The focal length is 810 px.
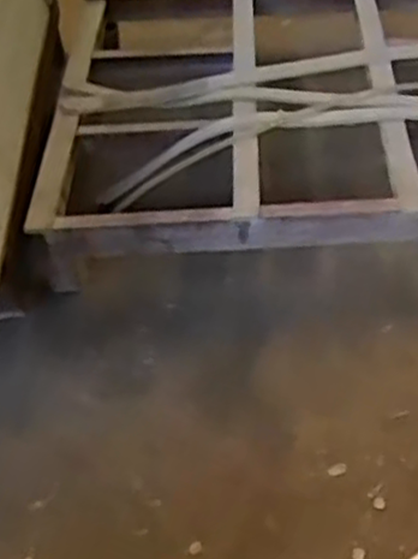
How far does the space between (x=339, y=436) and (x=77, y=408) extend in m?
0.492

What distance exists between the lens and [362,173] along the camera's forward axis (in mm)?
2019

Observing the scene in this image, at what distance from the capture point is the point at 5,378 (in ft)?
5.117

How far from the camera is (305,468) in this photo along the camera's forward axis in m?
1.367

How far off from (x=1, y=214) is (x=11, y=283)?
16.6cm

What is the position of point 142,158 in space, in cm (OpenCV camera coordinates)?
(-15.7, -29.2, 198.4)

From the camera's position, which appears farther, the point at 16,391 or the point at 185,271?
the point at 185,271

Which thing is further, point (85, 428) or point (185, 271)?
point (185, 271)

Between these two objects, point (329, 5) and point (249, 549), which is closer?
point (249, 549)

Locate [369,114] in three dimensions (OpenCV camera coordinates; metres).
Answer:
(0.370, -0.381, 1.844)

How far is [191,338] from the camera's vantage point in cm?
160.6

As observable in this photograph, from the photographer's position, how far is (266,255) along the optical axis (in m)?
1.678

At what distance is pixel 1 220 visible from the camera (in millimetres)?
1591

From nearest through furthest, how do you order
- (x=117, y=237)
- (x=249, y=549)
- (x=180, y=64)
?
(x=249, y=549) < (x=117, y=237) < (x=180, y=64)

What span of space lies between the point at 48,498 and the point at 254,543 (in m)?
0.366

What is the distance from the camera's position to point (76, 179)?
1969 mm

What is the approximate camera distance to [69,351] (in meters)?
1.585

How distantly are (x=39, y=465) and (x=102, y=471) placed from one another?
113mm

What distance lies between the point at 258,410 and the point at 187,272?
357 mm

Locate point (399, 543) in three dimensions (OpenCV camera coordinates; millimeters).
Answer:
(306, 425, 1288)

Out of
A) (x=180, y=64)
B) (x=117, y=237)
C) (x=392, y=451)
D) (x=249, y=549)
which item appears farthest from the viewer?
(x=180, y=64)

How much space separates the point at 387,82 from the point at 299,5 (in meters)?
0.535

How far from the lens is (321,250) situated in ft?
5.440
